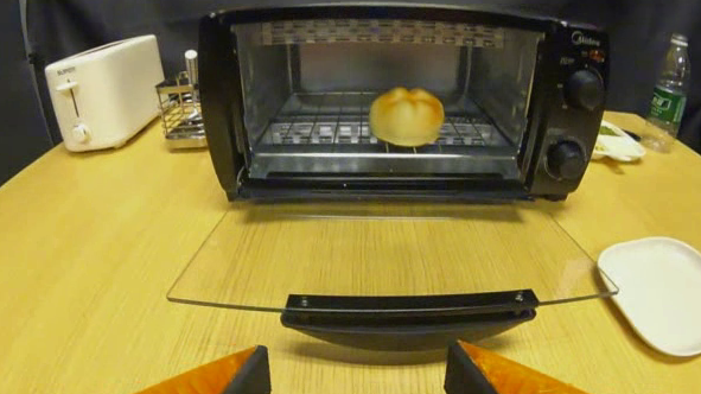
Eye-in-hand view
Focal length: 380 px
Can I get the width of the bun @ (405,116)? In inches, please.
2.6 inches
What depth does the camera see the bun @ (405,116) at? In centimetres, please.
Roughly 32.0 centimetres from the viewpoint.
